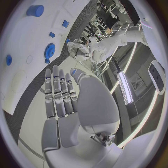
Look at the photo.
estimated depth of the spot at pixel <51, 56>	7 inches
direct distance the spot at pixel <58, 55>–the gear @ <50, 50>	6 inches
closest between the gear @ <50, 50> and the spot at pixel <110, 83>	the gear @ <50, 50>
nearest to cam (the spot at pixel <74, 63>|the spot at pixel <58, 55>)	the spot at pixel <58, 55>
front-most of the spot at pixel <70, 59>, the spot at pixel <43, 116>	the spot at pixel <43, 116>
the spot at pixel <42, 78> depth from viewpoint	9 inches
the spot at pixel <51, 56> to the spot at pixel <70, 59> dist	45 inches
